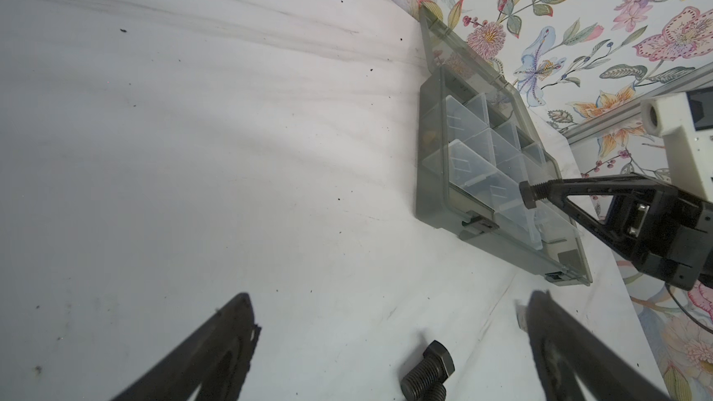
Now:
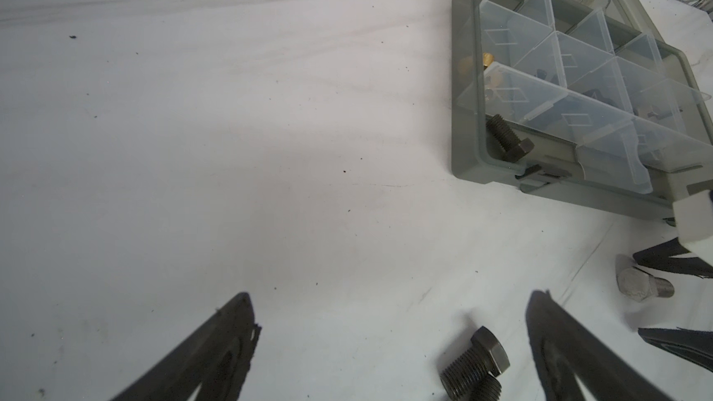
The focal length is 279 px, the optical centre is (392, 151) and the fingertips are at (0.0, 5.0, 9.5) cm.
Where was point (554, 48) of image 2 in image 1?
[488, 139]
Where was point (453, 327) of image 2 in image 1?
[411, 342]
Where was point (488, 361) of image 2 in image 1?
[439, 367]
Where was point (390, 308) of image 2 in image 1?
[366, 320]
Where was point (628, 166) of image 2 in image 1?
[528, 230]
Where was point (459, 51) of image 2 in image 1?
[424, 125]
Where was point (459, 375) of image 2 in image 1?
[418, 378]
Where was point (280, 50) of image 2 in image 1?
[297, 90]
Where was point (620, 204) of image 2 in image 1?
[521, 258]
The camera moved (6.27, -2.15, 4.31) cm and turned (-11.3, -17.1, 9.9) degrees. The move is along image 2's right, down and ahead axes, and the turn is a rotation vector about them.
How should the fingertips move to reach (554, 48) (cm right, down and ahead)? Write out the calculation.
In image 1: (488, 139)
Lens distortion: small
With the camera's turn undone = (488, 139) rotated by (11.3, 17.1, -9.9) degrees = (592, 47)
Parallax in x = 592 - 554 = 38 px
Pixels from centre = 592 - 392 = 200 px
Depth = (focal length * move right - pixels from centre * move ahead) / parallax = (279 * 6.27 - 200 * 4.31) / 38 = (1749.33 - 862) / 38 = 887.33 / 38 = 23.4 cm
Right of the camera ~ 13.7 cm
Down from the camera ~ -8.1 cm
Offset = (right, down, depth) - fingertips = (13.7, -8.1, 23.4) - (0.0, 5.0, 9.5) = (13.7, -13.1, 13.9) cm
Between the fingers? no
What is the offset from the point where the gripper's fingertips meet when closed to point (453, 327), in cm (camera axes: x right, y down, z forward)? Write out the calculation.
In image 1: (411, 342)
Lens distortion: small
With the camera's turn undone = (411, 342) rotated by (11.3, 17.1, -9.9) degrees = (520, 269)
Parallax in x = 520 - 453 = 67 px
Pixels from centre = 520 - 392 = 128 px
Depth = (focal length * move right - pixels from centre * move ahead) / parallax = (279 * 6.27 - 128 * 4.31) / 67 = (1749.33 - 551.68) / 67 = 1197.65 / 67 = 17.9 cm
Right of the camera ~ 3.9 cm
Down from the camera ~ 10.6 cm
Offset = (right, down, depth) - fingertips = (3.9, 10.6, 17.9) - (0.0, 5.0, 9.5) = (3.9, 5.6, 8.4) cm
Between the fingers? no
